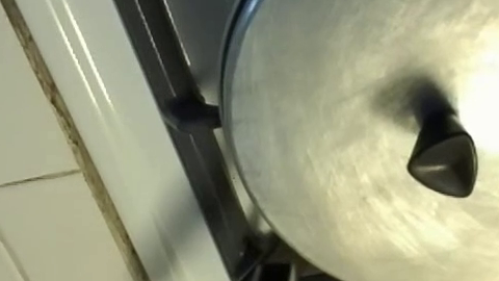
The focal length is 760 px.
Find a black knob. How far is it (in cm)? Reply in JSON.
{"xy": [441, 164], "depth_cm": 23.1}
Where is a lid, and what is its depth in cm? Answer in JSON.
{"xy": [445, 68], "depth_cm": 24.8}
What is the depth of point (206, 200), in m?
0.403
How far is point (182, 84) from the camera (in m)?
0.368
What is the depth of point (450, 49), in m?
0.246
